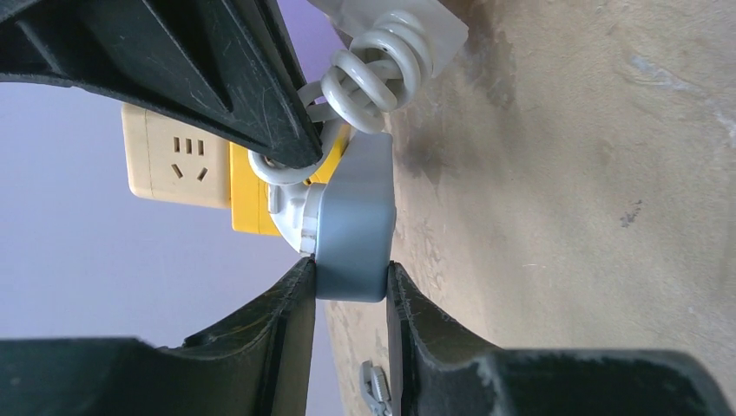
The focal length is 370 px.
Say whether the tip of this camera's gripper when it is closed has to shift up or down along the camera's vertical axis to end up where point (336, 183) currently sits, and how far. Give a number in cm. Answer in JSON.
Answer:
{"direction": "up", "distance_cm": 3.5}

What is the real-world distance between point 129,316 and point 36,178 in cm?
24.2

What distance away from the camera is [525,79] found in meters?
0.175

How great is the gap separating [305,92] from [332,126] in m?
0.017

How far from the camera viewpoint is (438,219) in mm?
264

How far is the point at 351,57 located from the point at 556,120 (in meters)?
0.094

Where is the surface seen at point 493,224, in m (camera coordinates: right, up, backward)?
(0.068, -0.008, -0.211)

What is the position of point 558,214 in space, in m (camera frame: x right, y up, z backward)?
(0.084, -0.002, -0.168)

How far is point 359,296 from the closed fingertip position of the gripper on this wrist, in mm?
15

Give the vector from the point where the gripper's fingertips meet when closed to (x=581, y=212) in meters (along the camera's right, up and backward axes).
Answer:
(0.096, 0.024, -0.008)

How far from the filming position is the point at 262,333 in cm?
7.7

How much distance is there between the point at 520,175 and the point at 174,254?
0.560 m

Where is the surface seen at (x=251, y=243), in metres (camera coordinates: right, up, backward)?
(-0.207, -0.054, -0.627)

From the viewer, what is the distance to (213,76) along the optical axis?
0.407 feet

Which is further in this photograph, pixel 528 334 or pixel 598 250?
pixel 528 334

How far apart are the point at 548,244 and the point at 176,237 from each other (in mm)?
573

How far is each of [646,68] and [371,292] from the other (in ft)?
0.392

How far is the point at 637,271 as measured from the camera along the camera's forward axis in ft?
0.453

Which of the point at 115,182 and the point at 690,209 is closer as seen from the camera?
the point at 690,209

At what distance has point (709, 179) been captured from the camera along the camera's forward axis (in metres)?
0.113

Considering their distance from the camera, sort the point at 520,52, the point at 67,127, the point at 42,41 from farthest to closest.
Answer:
the point at 67,127, the point at 520,52, the point at 42,41

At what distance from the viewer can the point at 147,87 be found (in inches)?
5.02

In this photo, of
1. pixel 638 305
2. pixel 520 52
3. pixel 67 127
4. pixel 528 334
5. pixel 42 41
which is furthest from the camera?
pixel 67 127

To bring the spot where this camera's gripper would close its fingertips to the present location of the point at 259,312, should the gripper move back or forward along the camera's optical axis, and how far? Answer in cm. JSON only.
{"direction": "back", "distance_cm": 5.5}

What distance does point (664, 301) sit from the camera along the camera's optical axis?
5.13 inches

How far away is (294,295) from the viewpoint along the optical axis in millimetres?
105

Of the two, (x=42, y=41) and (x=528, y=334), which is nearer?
(x=42, y=41)
